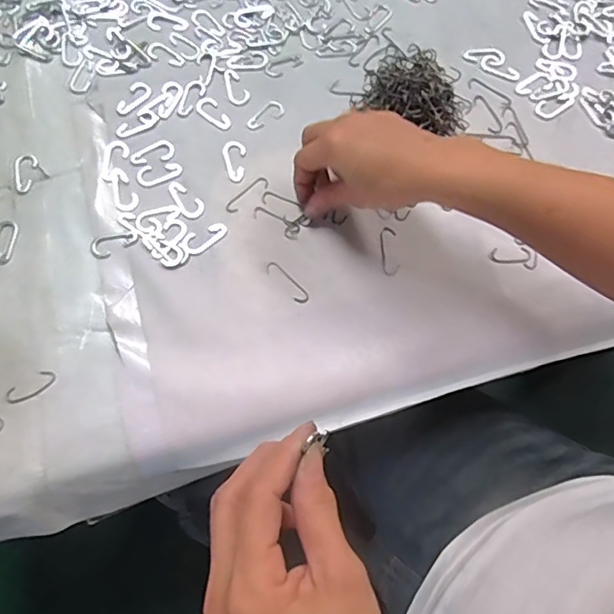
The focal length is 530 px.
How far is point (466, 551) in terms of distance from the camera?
0.368m

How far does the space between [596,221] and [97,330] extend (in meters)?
0.348

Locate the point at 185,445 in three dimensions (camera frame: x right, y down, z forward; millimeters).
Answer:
(-86, 99, 379)

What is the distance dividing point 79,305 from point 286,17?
32.6 cm

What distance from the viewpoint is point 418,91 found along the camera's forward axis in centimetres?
44.4

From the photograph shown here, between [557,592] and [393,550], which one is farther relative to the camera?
[393,550]

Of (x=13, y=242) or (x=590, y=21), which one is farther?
(x=590, y=21)

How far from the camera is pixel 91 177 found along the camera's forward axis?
0.443 meters

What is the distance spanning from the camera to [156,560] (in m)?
1.184

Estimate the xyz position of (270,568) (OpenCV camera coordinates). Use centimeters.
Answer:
(-1.4, 10.4, 21.1)

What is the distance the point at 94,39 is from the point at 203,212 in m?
0.207

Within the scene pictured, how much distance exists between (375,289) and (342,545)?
0.227 metres

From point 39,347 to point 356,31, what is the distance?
1.284 ft

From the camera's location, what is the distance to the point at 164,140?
1.489ft

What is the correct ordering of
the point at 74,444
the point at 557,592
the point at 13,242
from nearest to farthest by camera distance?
the point at 557,592, the point at 74,444, the point at 13,242

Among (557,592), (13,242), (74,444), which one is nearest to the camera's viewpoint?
(557,592)

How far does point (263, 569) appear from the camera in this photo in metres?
0.209

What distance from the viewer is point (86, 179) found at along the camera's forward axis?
1.454 feet

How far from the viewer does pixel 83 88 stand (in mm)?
471

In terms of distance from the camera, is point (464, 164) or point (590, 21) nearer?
point (464, 164)

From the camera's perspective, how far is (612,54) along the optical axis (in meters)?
0.493

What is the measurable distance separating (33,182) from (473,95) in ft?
1.274

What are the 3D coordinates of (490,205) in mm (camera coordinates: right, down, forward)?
(116, -64, 336)
